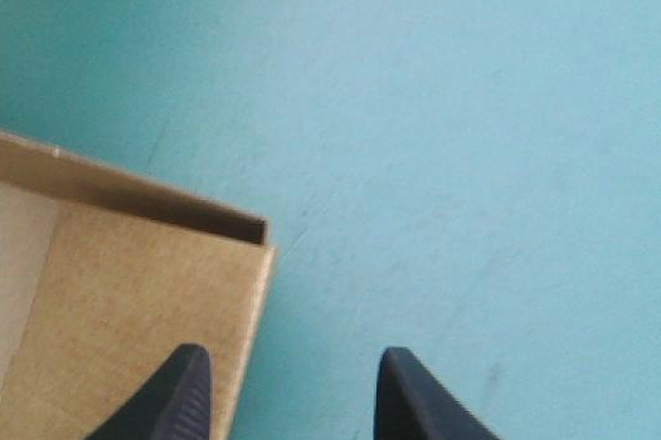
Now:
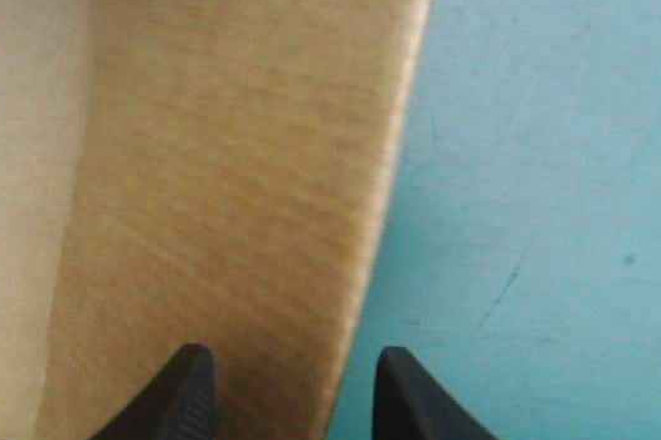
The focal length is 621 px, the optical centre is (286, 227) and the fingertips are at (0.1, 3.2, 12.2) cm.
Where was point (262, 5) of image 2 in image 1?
[173, 269]
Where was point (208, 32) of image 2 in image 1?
[138, 279]
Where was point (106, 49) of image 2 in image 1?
[59, 278]
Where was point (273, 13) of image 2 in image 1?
[180, 274]
